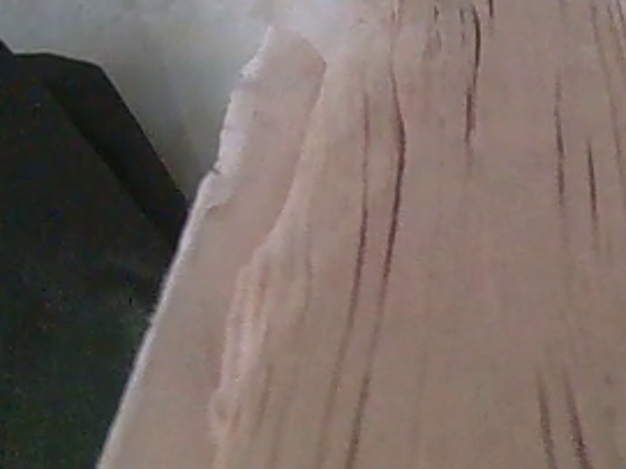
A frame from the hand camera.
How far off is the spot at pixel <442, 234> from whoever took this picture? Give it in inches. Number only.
2.7
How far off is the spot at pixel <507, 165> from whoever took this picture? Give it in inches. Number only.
2.9
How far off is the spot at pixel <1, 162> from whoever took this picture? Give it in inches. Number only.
9.6
